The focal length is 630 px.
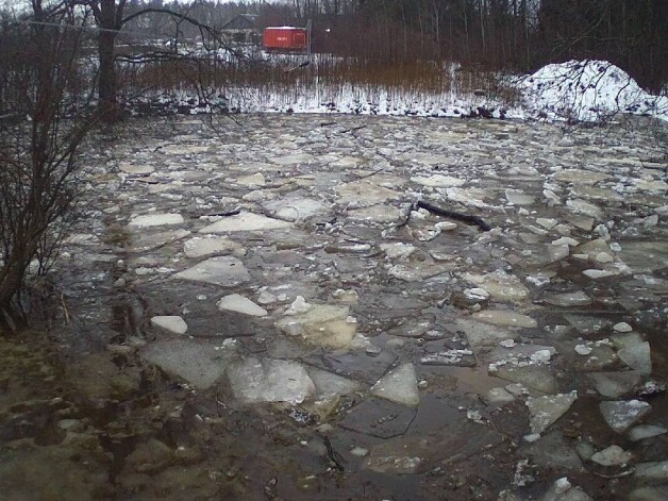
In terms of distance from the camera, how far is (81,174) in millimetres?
7623

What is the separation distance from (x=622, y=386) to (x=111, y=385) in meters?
2.66

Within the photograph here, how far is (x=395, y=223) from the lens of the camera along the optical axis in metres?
5.96

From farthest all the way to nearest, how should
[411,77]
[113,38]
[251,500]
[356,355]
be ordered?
[411,77], [113,38], [356,355], [251,500]

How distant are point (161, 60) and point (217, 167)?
325 cm

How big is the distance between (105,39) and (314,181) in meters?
2.94

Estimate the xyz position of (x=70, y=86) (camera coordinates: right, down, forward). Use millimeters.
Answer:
(-1597, -993, 3830)

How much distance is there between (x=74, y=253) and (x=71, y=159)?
1430mm

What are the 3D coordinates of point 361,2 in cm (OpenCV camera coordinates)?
(114, -1044, 2670)

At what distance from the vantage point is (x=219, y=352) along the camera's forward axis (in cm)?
364

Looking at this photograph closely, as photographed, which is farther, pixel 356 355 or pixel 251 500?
pixel 356 355

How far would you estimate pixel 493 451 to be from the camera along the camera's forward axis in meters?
2.82

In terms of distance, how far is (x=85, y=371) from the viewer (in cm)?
337

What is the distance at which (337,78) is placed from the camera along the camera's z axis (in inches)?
604

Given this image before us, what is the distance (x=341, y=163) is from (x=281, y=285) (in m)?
4.36

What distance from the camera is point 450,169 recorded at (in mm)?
8279

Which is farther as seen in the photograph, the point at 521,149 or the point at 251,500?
the point at 521,149

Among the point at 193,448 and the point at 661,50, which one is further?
the point at 661,50

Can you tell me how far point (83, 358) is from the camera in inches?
138

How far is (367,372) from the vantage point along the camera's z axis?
3472 millimetres

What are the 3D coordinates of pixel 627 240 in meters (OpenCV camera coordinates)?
(2.56, -0.08, 5.56)

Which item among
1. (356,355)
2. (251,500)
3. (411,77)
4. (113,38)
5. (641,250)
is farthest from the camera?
(411,77)

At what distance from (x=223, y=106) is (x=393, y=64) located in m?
4.51
